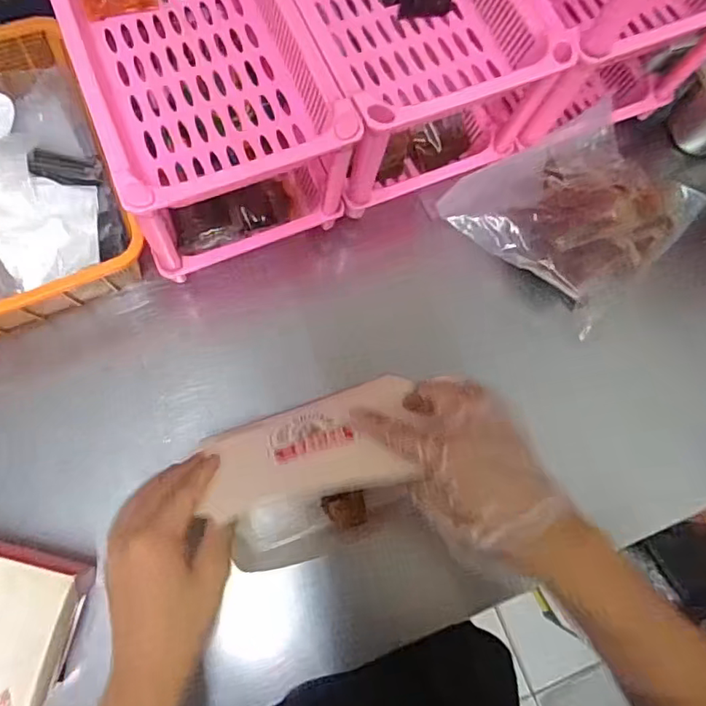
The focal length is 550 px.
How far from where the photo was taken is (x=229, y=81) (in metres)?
0.48

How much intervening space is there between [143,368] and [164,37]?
0.33m

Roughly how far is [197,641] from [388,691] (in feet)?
0.57

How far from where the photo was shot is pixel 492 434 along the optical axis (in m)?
0.42

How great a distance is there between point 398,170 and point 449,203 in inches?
3.41

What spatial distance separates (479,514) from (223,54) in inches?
17.67

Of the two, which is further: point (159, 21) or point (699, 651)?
point (159, 21)

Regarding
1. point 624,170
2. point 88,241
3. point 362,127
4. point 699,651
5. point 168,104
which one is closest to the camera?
point 699,651

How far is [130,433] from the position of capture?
54.8 cm

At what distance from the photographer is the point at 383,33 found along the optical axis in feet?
1.69

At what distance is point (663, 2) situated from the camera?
1.840 ft

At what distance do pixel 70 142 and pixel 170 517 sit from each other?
401 millimetres

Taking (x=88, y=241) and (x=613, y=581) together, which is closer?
(x=613, y=581)

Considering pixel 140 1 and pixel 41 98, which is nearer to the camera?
pixel 140 1

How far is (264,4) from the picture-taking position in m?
0.50

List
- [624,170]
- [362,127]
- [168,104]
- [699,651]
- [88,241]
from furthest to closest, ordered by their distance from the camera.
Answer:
[624,170]
[88,241]
[168,104]
[362,127]
[699,651]

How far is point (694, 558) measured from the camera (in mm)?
1118

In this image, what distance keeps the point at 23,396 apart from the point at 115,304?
0.419ft

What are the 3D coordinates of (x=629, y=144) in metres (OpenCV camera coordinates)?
(0.340, -0.264, 0.705)

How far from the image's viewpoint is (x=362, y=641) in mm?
663

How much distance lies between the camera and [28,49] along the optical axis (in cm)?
52.4

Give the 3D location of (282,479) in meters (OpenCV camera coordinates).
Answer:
(-0.062, 0.104, 0.477)

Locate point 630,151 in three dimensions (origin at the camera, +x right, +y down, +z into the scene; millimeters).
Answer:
(343, -255, 707)
